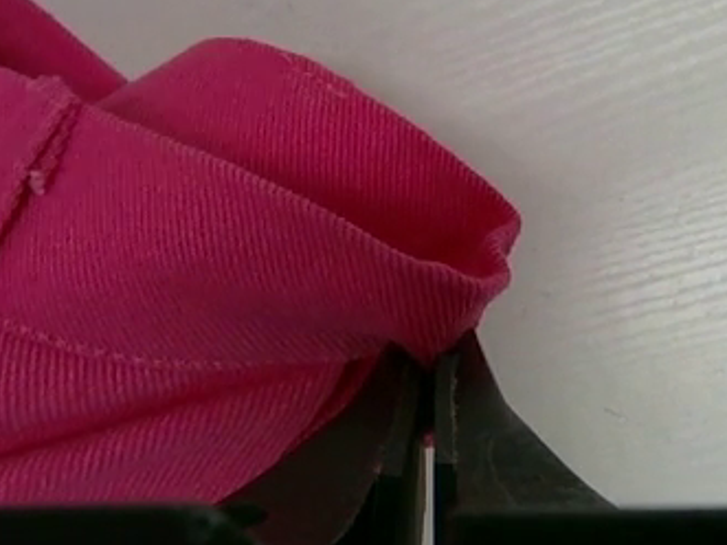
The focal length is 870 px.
Q: From the camera, how far is pixel column 135, row 203? Use cm.
A: I'd say 16.4 centimetres.
Q: Based on this photo, what's the distance between pixel column 662, row 9 and pixel column 56, row 236? Use cm.
A: Roughly 13.9 centimetres in a straight line.
Q: Find the depth of pixel column 708, row 84. Use cm.
A: I'd estimate 19.7 centimetres.
Q: Compared with pixel column 662, row 9, is pixel column 319, row 324 closer to the camera?
A: yep
Q: Pixel column 642, row 190 is less than 48 centimetres from camera, true?
A: yep
Q: How far apart, point to point, are pixel column 567, row 447 and pixel column 708, row 84? Use cm.
A: Somewhere around 10.5 centimetres.
Q: Depth estimate for pixel column 567, row 447, please. Use cm.
A: That's 23.9 centimetres.
Q: I'd like the distance from the camera to pixel column 56, row 236. Use cm.
A: Around 17.0 centimetres.
